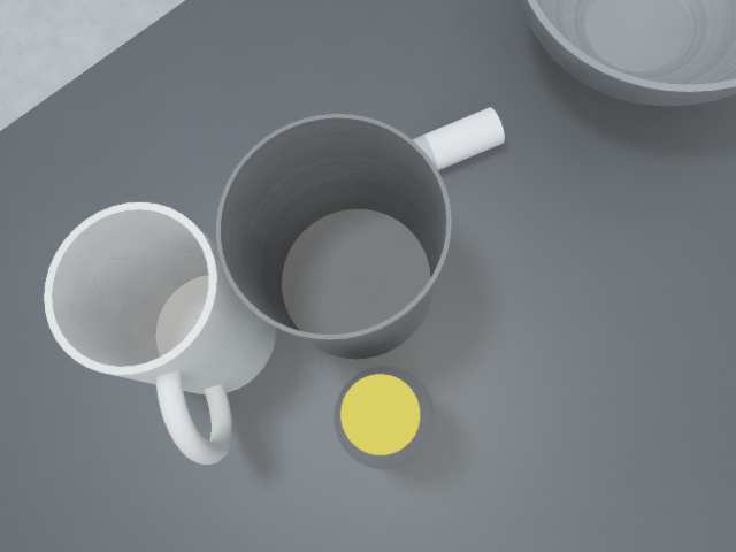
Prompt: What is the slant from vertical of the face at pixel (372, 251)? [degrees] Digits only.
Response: 90

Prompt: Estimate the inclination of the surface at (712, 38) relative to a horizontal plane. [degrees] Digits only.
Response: 37

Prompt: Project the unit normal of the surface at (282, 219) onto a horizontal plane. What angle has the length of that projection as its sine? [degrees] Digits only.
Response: 87

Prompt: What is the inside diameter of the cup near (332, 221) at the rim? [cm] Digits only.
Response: 9.0

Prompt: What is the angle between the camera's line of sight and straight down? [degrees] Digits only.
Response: 15

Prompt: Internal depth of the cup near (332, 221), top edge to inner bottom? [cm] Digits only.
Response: 9.7

